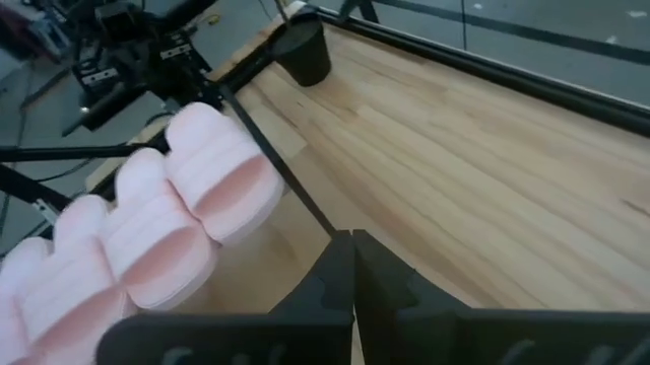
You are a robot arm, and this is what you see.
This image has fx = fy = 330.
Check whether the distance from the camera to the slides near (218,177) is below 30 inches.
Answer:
yep
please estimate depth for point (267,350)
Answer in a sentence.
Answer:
In this image, the depth of point (267,350) is roughly 3.5 centimeters.
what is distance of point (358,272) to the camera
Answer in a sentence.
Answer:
Point (358,272) lies at roughly 8.1 centimeters from the camera.
